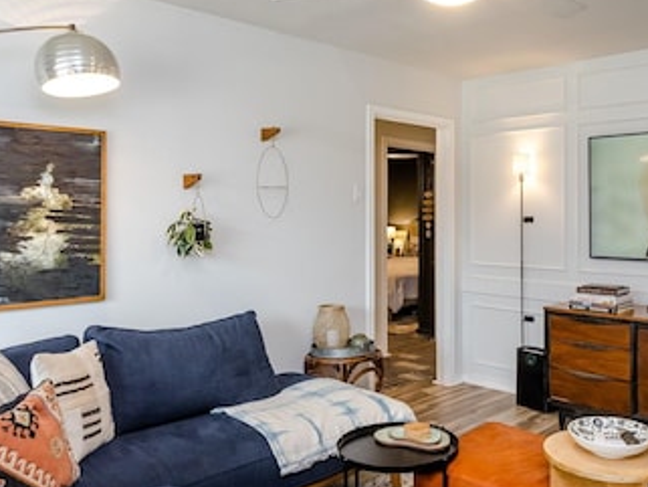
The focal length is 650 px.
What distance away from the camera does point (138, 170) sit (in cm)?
353

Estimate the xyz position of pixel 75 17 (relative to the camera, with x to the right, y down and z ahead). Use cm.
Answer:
(-117, -109, 329)

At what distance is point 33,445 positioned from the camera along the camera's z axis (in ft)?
7.48

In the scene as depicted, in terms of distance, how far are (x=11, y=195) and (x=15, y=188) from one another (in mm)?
31

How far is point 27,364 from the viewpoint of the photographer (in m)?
2.90

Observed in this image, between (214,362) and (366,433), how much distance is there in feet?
3.22

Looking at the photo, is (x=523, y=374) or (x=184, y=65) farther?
(x=523, y=374)

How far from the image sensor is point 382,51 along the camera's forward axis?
4351 mm

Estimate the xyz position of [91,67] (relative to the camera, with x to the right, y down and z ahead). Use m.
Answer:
(-0.90, -0.71, 2.73)

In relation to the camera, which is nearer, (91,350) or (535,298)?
(91,350)

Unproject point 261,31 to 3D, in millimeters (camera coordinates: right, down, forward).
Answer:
(-358, -1279, 3936)

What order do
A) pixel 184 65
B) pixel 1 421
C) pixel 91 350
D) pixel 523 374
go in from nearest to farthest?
pixel 1 421
pixel 91 350
pixel 184 65
pixel 523 374

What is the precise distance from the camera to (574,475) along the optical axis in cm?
203

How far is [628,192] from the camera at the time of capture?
410 cm

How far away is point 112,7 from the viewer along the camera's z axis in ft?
11.1

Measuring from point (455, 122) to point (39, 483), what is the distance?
12.8 feet

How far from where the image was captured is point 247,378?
3.32 meters

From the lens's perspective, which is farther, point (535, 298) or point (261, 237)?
point (535, 298)

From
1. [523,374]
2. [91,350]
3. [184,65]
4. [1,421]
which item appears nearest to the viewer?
[1,421]

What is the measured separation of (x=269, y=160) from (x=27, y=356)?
1702mm

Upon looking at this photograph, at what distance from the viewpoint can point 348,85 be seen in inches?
172

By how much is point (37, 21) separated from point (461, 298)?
353 cm

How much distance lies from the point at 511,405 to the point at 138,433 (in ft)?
8.88
